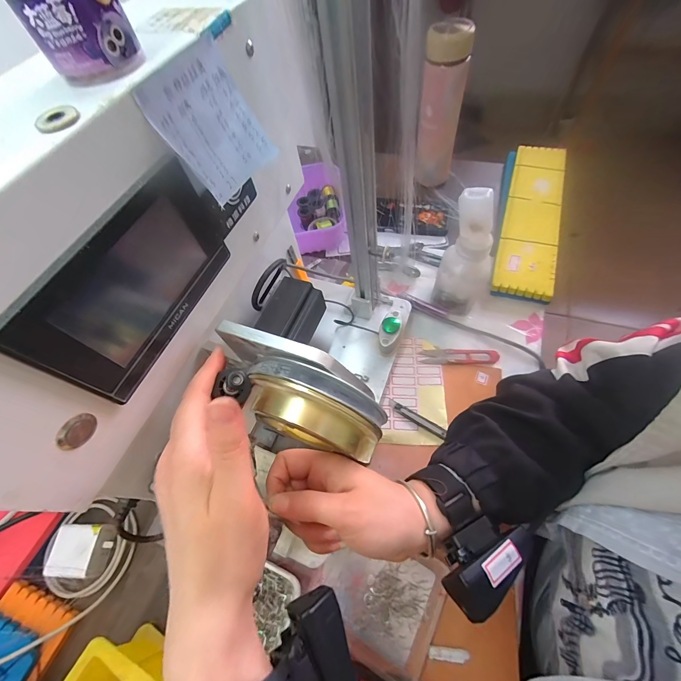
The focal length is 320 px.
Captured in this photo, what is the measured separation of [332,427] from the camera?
0.227 metres

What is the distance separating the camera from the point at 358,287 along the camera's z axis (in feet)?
1.359

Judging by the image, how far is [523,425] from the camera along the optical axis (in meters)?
0.268

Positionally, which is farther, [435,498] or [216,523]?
[435,498]

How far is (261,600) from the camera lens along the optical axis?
31.2cm

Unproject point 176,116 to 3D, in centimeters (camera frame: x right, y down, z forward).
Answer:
(-9.7, -13.3, 18.9)

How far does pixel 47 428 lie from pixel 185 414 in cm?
6.8

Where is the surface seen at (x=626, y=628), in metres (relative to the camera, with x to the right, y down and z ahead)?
(0.174, 0.175, 0.193)

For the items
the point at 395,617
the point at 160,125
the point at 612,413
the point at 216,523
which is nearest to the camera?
the point at 216,523

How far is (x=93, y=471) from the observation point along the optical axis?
0.663 ft

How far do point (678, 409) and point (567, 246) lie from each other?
1.941 m

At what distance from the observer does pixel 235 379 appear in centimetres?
20.8

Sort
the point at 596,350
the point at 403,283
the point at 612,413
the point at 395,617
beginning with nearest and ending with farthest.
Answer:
the point at 612,413 < the point at 596,350 < the point at 395,617 < the point at 403,283

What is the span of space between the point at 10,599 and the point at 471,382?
0.571 m

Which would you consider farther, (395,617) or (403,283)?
(403,283)

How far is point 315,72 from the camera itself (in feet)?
0.803

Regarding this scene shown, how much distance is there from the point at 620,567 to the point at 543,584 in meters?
0.189

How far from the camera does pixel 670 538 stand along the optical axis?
0.175 meters

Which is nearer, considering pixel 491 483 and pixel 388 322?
pixel 491 483

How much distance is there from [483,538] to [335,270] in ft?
1.391

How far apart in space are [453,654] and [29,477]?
36.2cm

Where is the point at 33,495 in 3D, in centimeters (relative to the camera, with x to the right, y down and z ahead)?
(-16.7, 8.4, 17.3)

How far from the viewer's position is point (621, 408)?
241mm
